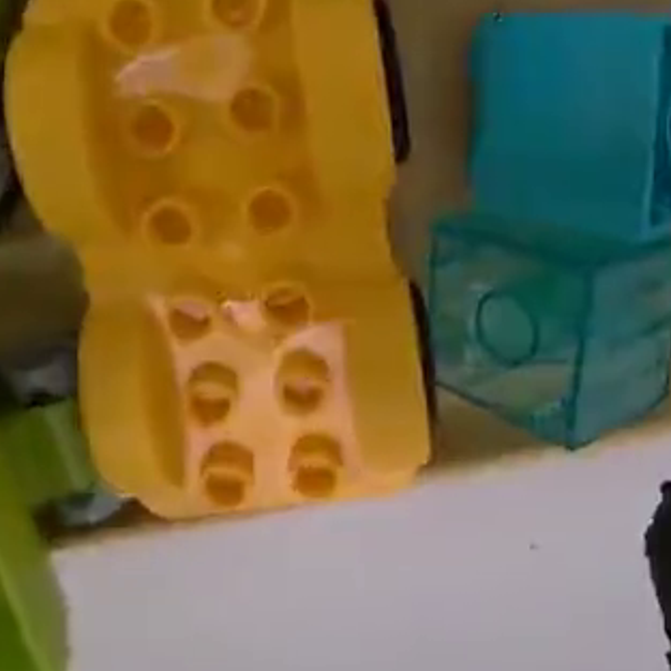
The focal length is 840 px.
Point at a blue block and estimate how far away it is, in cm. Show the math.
Pixel: (554, 324)
Opposite edges: (544, 438), (561, 233)
Apparent size = √((561 − 544)² + (438 − 233)²) = 206 px
Actual size ≈ 3.5 cm
Distance = focal length × actual size / apparent size = 840 × 3.5 / 206 = 14.3 cm
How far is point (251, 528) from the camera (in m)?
0.181
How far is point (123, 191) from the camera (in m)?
0.132
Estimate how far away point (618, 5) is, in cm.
14.4
